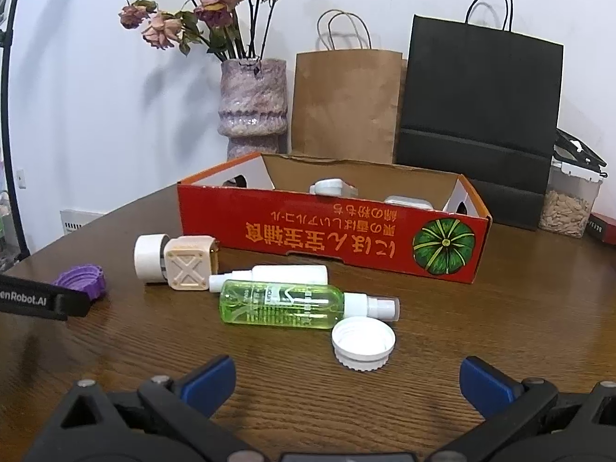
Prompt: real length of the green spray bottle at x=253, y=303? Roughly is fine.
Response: 13 cm

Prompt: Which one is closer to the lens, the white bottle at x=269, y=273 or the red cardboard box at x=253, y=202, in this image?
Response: the white bottle

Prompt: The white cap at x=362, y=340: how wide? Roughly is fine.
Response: 4 cm

